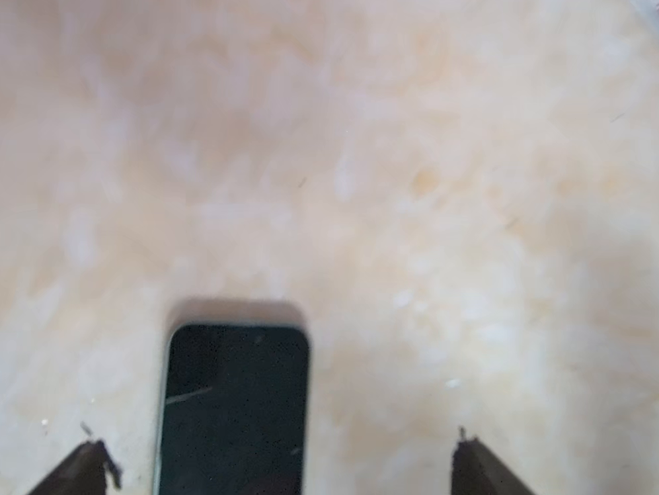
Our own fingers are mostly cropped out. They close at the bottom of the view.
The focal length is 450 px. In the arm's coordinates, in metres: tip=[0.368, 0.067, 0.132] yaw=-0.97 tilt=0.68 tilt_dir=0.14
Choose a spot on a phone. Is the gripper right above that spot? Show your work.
Phone: pixel (237, 369)
Where the gripper would land: (186, 368)
Gap right in the image ≈ 0.024 m
Gap up in the image ≈ -0.002 m
Image right, in the arm's axes = (cos(yaw), sin(yaw)) = (cos(-0.97), sin(-0.97)) = (0.565, -0.825)
Image up, in the arm's axes = (-sin(yaw), cos(yaw)) = (0.825, 0.565)
Move = gap right · image right + gap up · image up = 0.024 · (0.565, -0.825) + (-0.002) · (0.825, 0.565) = (0.012, -0.021) m
Target = tip + move = (0.368, 0.067) + (0.012, -0.021) = (0.380, 0.046) m
Length of the move = √(0.012² + (-0.021)²) = 0.024 m
Lined up (within 0.02 m)? 0.024 ≥ 0.02, so no
